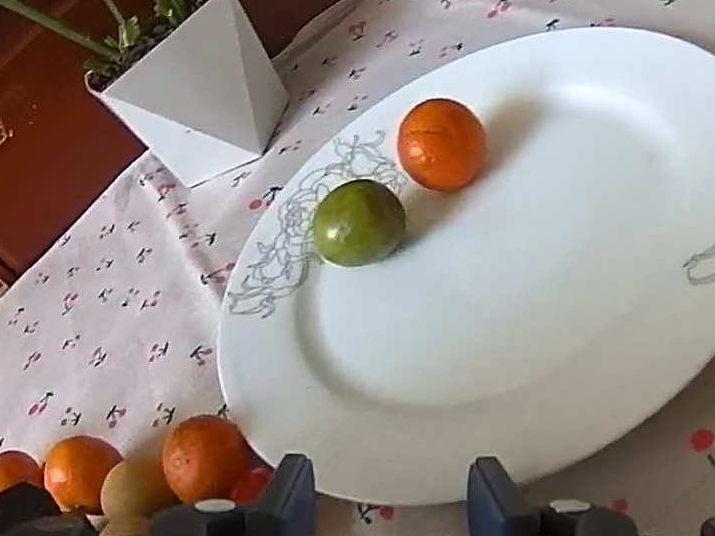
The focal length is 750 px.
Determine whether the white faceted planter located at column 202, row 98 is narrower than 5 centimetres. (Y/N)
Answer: N
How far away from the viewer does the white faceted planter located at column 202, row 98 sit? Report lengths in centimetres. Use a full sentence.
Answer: Measured from the camera, the white faceted planter located at column 202, row 98 is 35.7 centimetres away.
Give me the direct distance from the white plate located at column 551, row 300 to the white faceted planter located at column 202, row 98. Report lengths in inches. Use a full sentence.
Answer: A straight line from the white plate located at column 551, row 300 to the white faceted planter located at column 202, row 98 would be 8.8 inches long.
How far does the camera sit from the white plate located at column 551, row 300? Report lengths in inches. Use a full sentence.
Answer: The white plate located at column 551, row 300 has a depth from the camera of 8.5 inches.
